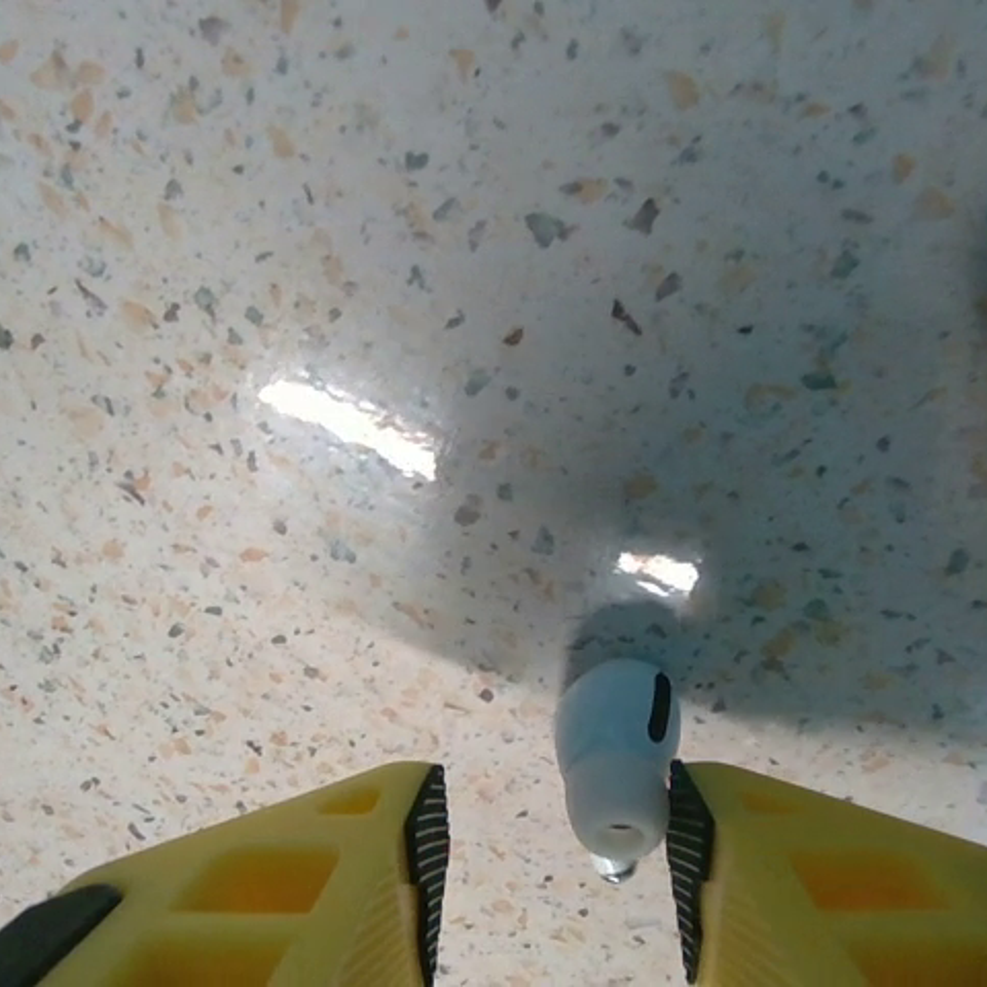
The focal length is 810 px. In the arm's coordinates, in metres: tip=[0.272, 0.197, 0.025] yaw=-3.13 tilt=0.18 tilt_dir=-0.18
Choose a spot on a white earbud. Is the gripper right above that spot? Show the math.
White earbud: pixel (617, 759)
Where the gripper would land: (556, 796)
Gap right in the picture ~ 0.007 m
Gap up in the picture ~ 0.005 m
Picture right, in the arm's axes = (cos(yaw), sin(yaw)) = (cos(-3.13), sin(-3.13)) = (-1.000, -0.012)
Picture up, in the arm's axes = (-sin(yaw), cos(yaw)) = (0.012, -1.000)
Move = gap right * picture right + gap up * picture up = 0.007 * (-1.000, -0.012) + 0.005 * (0.012, -1.000) = (-0.007, -0.005) m
Target = tip + move = (0.272, 0.197) + (-0.007, -0.005) = (0.265, 0.192) m
Distance to move = sqrt((-0.007)**2 + (-0.005)**2) = 0.009 m
Lined up (within 0.02 m)? 0.009 < 0.02, so yes
